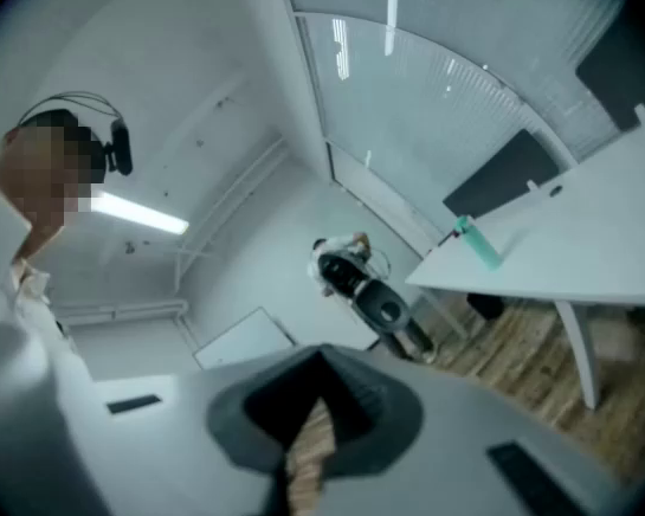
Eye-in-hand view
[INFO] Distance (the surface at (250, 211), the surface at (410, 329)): 3.26 m
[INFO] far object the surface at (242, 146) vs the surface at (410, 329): the surface at (242, 146)
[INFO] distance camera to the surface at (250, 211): 3.27 m
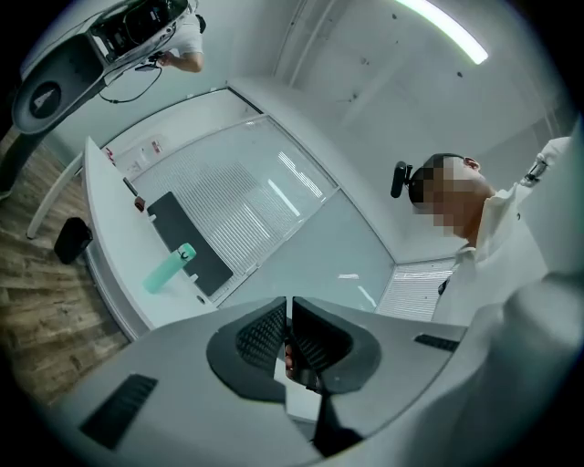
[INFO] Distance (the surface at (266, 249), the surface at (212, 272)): 0.43 m
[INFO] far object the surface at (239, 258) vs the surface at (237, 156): the surface at (237, 156)
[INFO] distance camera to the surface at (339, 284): 1.18 m
